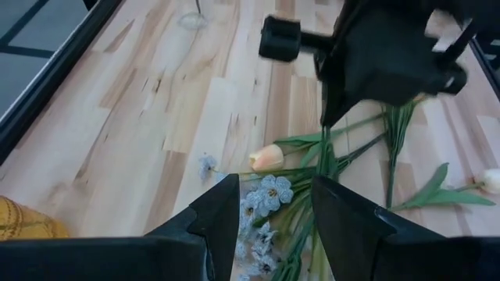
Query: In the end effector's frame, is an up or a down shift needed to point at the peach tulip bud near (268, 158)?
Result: down
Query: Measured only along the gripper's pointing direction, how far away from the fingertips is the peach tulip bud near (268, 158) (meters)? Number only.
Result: 0.196
